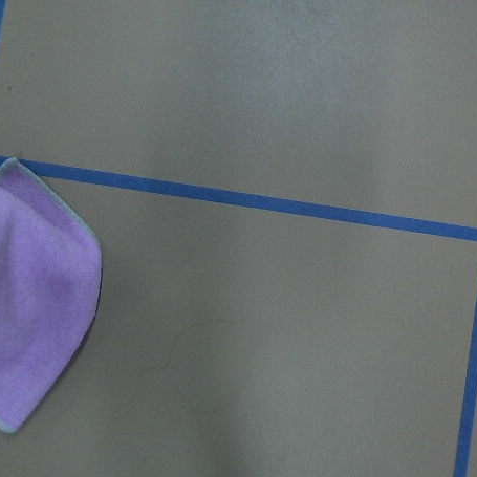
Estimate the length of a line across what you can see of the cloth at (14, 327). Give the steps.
Physical size ≈ 19.6 cm
Opposite edges: (14, 159), (14, 431)
Apparent size = 431 − 159 = 272 px
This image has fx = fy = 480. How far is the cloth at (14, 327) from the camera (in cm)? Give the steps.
Depth = focal length × physical size / apparent size = 480 × 19.6 / 272 = 34.6 cm
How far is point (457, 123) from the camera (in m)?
0.373
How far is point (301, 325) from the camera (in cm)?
36.5
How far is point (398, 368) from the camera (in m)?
0.366
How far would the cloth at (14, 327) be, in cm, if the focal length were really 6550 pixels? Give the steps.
Depth = focal length × physical size / apparent size = 6550 × 19.6 / 272 = 472.0 cm
